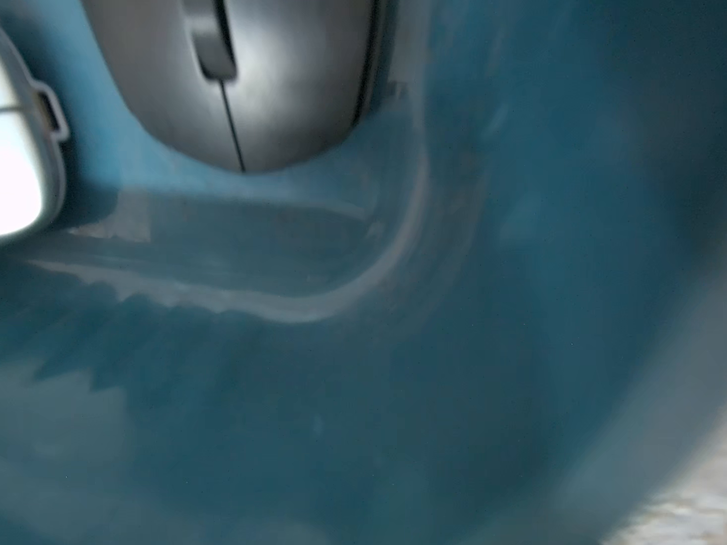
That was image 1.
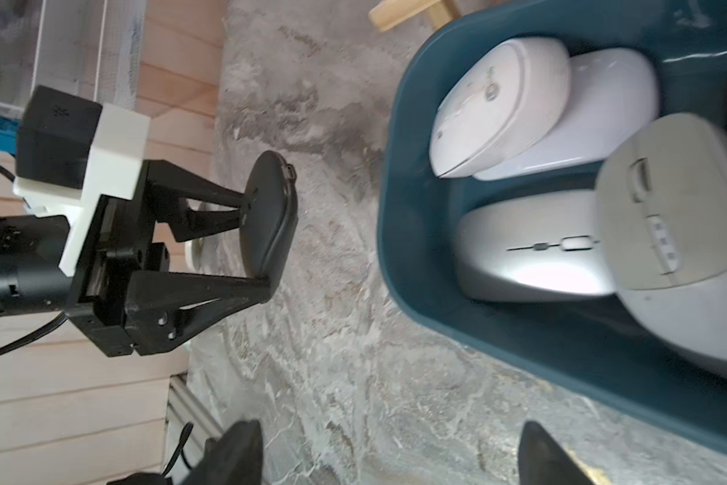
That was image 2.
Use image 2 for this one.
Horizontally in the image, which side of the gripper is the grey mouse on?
Right
